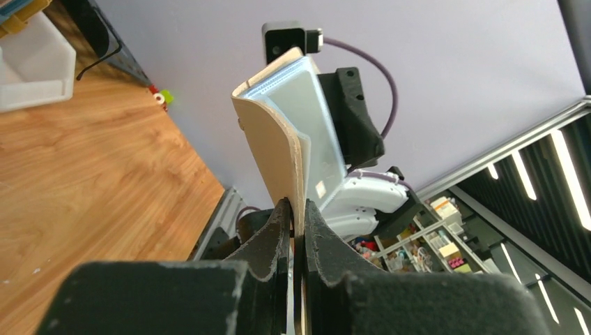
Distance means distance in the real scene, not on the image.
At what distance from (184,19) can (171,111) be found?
8.74 inches

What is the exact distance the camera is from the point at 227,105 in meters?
0.768

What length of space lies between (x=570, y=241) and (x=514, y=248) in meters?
0.730

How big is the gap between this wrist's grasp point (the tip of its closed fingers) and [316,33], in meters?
0.216

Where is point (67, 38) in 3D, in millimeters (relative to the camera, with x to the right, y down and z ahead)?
(-353, -199, 451)

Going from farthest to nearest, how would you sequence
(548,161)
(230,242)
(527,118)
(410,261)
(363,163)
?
(410,261)
(548,161)
(527,118)
(230,242)
(363,163)

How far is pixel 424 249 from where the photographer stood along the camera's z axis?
4747 mm

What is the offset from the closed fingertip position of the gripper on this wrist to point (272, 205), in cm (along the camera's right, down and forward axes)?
(-8.2, 8.3, 72.0)

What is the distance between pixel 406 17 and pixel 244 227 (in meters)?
0.604

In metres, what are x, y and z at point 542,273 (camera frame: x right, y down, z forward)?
(3.115, 1.333, 3.839)

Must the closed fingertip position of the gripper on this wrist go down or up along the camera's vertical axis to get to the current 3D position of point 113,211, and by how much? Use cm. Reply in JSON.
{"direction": "down", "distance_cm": 4.0}

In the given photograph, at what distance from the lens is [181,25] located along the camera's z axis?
2.314ft

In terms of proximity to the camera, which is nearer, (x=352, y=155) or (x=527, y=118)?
(x=352, y=155)

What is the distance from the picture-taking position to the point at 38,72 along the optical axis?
39.0 centimetres

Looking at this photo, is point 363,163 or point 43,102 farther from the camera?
point 43,102

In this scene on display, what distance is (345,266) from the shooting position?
7.4cm

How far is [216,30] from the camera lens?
0.711 meters

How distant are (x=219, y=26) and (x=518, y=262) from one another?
4863 millimetres

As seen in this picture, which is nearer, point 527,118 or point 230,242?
point 230,242

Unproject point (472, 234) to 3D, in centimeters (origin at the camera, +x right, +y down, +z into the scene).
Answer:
(263.6, 98.6, 458.6)

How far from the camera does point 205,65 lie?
0.735 m

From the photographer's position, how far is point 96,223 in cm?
38.0

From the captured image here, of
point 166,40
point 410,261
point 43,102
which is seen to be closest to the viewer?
point 43,102

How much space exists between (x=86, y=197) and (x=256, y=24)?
0.527 metres

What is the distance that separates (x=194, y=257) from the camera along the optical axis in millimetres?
524

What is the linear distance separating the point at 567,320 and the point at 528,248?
34.85 inches

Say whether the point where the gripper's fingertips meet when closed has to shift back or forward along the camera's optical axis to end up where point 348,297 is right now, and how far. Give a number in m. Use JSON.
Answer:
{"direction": "back", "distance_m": 0.116}
